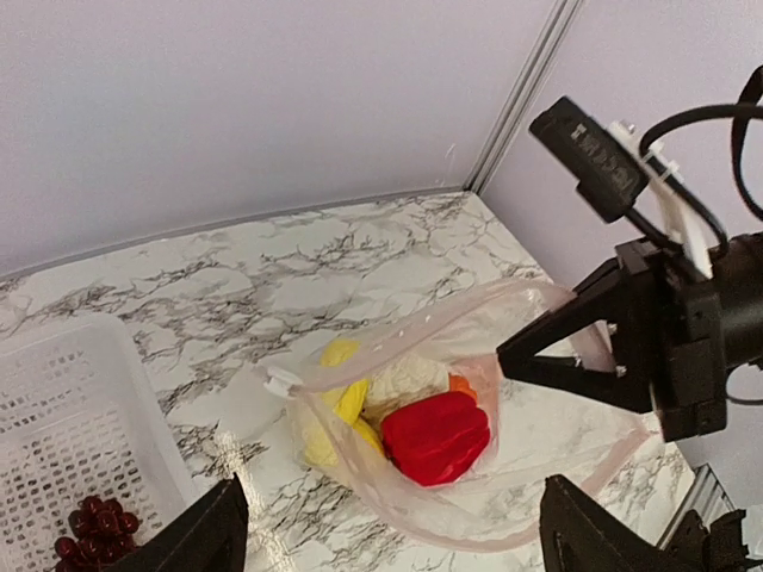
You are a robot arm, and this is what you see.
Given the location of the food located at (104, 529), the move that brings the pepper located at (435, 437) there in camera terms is 26.2 cm to the left, 6.5 cm down and 9.7 cm back.
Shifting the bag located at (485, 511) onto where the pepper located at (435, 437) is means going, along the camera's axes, 6.7 cm to the left, 11.9 cm up and 7.0 cm back.
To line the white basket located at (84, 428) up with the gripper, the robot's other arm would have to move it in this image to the right.
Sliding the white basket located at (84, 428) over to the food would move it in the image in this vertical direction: down.
